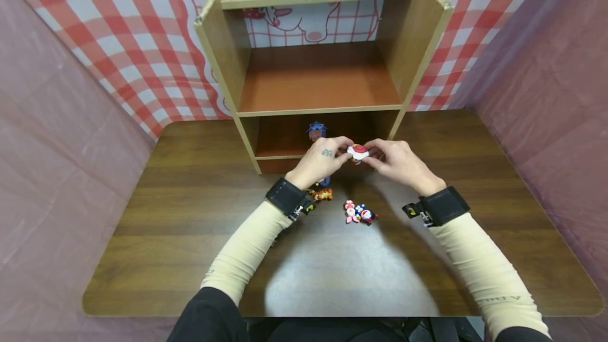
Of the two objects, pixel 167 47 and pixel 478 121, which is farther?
pixel 478 121

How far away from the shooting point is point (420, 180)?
1.323ft

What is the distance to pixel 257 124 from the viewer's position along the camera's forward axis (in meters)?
0.586

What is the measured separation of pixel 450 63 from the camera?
1.958 feet

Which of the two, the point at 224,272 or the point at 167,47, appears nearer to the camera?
the point at 224,272

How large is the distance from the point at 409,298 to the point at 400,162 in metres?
0.292

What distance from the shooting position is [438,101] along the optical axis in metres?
0.706

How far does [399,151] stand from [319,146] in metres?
0.146

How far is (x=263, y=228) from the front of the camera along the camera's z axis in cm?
38.9

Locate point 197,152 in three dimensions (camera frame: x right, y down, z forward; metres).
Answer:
(-0.306, -0.058, 0.696)

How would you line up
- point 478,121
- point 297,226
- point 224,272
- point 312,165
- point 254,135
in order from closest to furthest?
point 224,272 < point 312,165 < point 297,226 < point 254,135 < point 478,121

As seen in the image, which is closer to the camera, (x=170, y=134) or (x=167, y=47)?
(x=167, y=47)

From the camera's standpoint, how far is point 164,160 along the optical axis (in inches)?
26.56

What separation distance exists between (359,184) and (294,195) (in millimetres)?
257

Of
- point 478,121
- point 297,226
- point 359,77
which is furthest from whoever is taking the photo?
point 478,121

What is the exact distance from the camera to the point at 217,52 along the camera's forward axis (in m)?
0.347

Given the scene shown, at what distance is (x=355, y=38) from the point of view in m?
0.551

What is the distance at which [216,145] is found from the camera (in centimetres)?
72.0

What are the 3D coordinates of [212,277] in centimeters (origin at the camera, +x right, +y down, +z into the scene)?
(-13.2, 18.2, 35.2)

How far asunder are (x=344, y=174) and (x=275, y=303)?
36.5 centimetres

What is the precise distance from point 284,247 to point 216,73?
396 millimetres

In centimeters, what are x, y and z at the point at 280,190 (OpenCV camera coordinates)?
(-3.2, 3.8, 40.3)

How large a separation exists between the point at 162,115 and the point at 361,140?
2.019ft
